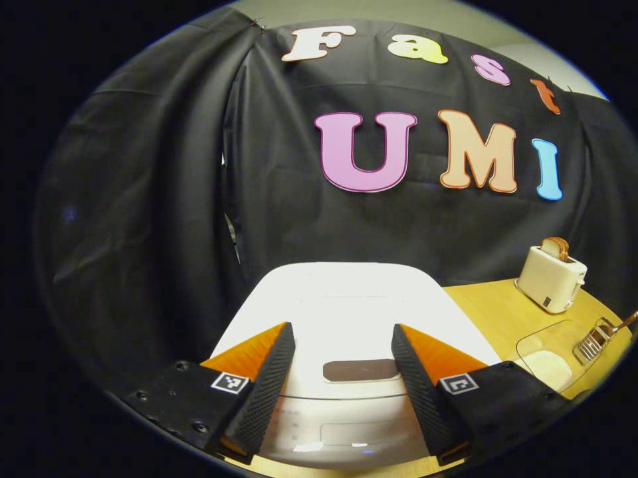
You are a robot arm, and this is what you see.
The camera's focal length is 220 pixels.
Give me the range from the camera to point column 444, row 136. A rough figure will do. Spell it out. -> four hundred sixty-seven millimetres
Camera-to-point column 355, row 147 range? A rough figure will do. Spell it out. -> five hundred fifty millimetres
Camera-to-point column 496, row 218 range? A rough figure will do. Spell it out. -> five hundred thirteen millimetres
closer to camera: point column 231, row 105 or point column 519, row 307? -> point column 519, row 307
Can you tell how far point column 314, row 170 is from the camera? A rough figure will do. Spell it out. -> five hundred eighty-four millimetres
Point column 191, row 194 is how far from the camera? A rough figure will do. Spell it out. -> four hundred sixty-five millimetres
